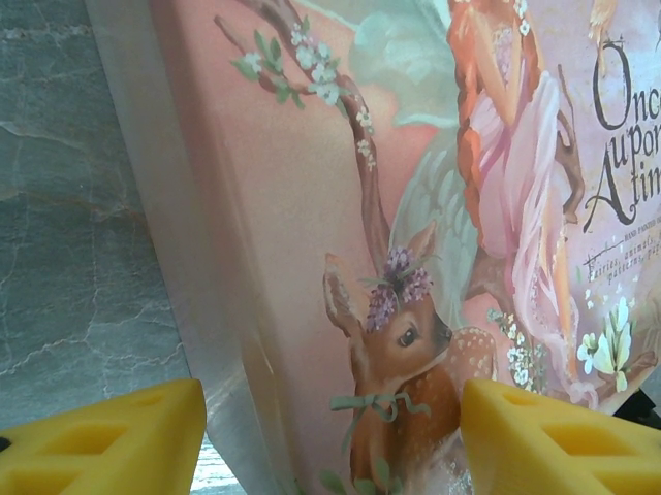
<question>Find the distance between the point at column 601, row 305 and the camera. [centimetres] Leave out the unit.</question>
<answer>13.0</answer>
<question>How far into the scene is the point at column 77, row 35, counting from the camera (centimetres)? Leave out the unit.</question>
<answer>12.0</answer>
<question>what is distance between the point at column 77, row 35 and the point at column 140, row 427
[centimetres] Leave out the unit.</question>
<answer>11.5</answer>
<question>How far from the camera would you say the point at column 317, row 286 is (centimetres)? Leave out the unit.</question>
<answer>6.9</answer>
<question>Where along the depth axis is the point at column 445, row 203, counting from the camera (centimetres)? Leave out the unit.</question>
<answer>8.6</answer>
